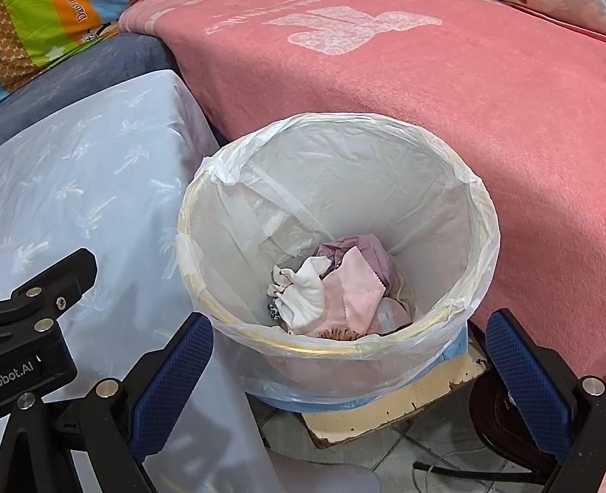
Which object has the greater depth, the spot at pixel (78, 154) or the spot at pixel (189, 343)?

the spot at pixel (78, 154)

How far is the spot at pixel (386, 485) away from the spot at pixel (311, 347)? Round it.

76 centimetres

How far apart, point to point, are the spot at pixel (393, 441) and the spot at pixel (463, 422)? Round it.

20 centimetres

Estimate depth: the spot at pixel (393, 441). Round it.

75 centimetres

